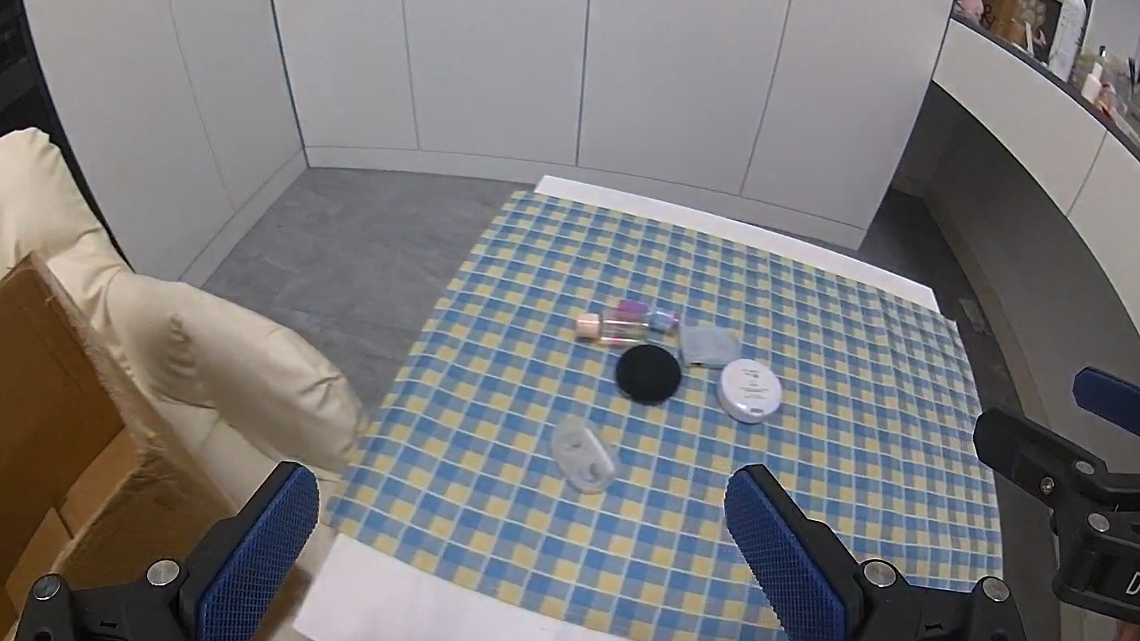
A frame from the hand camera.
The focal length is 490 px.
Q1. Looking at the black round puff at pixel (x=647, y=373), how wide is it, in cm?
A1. ~5.2 cm

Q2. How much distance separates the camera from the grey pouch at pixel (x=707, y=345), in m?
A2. ~0.384 m

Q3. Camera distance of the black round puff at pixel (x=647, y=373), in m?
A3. ~0.375 m

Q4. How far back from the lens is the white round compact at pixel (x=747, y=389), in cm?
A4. ~35.4 cm

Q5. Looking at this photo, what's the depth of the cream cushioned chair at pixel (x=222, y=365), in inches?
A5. ~12.9 in

